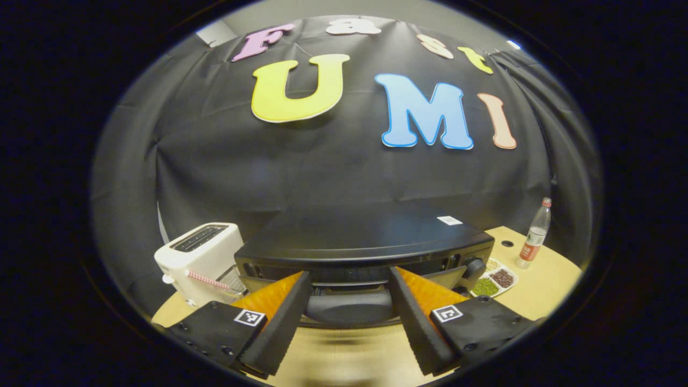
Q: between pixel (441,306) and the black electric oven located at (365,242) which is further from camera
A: black electric oven located at (365,242)
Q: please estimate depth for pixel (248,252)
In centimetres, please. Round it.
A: 17
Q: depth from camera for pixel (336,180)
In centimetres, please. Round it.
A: 47
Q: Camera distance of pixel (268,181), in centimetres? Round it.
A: 47
